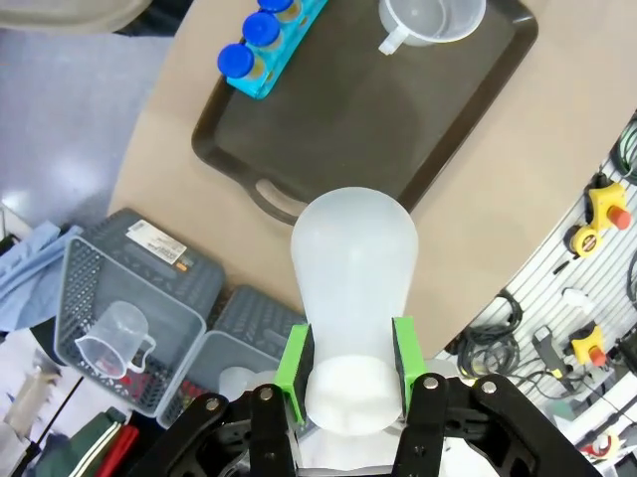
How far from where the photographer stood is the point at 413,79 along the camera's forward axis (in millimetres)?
395

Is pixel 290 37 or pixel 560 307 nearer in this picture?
pixel 290 37

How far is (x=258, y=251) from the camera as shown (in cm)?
52.6

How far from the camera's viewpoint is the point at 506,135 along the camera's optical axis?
41.9 centimetres

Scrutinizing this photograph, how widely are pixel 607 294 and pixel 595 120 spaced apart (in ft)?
1.645

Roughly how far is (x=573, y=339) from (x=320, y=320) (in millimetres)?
850

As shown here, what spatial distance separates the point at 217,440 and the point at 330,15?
428 millimetres

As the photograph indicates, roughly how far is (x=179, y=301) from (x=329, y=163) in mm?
257

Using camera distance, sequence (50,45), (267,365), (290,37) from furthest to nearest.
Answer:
(50,45) → (267,365) → (290,37)

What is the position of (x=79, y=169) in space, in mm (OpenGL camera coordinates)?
(-1183, 367, -1463)

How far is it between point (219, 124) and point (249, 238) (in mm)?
168

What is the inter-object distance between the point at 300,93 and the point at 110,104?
1340mm

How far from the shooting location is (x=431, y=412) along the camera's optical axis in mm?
89

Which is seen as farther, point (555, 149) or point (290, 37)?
point (555, 149)

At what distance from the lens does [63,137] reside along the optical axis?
1389 millimetres

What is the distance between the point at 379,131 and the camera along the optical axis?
0.429 metres

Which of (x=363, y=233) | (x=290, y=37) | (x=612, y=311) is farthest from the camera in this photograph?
(x=612, y=311)

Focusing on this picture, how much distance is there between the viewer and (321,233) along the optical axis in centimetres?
19.1

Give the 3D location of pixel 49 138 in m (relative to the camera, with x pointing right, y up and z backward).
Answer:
(-1.368, 0.533, -1.396)

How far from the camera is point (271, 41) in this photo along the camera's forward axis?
0.291m

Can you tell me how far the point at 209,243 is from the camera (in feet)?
1.726

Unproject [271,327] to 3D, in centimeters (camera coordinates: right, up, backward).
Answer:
(-7.1, -11.8, -50.0)

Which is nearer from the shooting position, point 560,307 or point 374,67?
point 374,67
